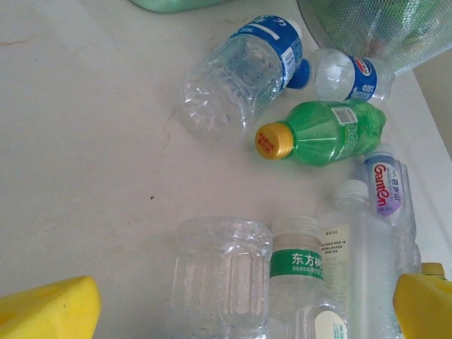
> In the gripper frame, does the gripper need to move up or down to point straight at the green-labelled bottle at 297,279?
down
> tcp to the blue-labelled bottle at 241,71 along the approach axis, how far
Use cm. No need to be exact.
15
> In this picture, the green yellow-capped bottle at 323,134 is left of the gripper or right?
right
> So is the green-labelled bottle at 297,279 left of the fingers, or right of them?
right
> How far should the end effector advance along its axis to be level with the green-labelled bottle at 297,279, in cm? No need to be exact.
9
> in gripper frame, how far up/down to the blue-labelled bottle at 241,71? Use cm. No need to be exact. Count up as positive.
5
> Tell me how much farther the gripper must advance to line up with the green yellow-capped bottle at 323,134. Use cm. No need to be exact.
17
